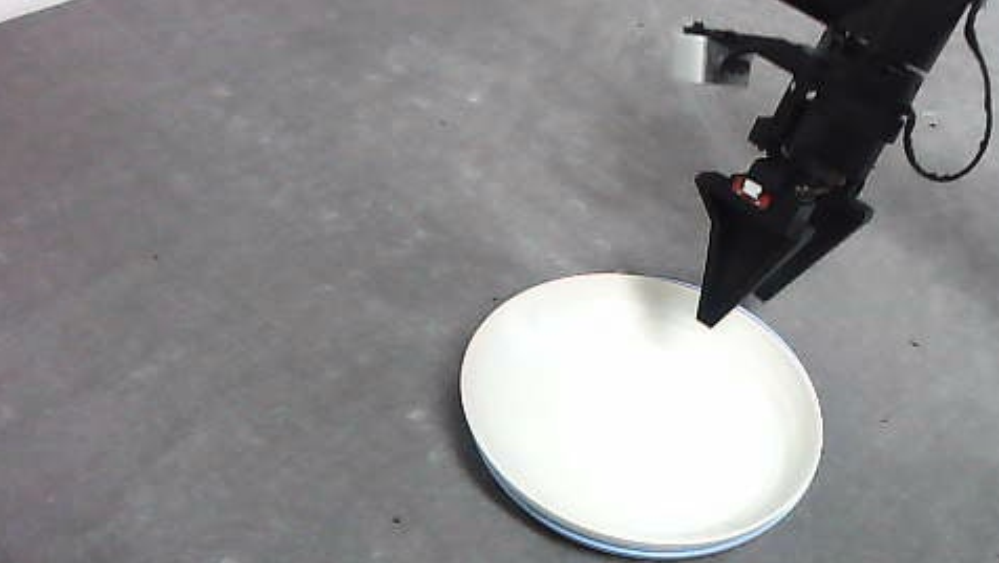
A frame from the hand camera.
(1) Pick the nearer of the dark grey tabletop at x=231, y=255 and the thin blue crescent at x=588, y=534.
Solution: The thin blue crescent.
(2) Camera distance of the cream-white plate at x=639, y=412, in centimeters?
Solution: 54.5cm.
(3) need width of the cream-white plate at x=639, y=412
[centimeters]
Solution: 20.0cm.
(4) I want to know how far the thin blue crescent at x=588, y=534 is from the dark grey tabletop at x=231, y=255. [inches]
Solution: 11.6in.
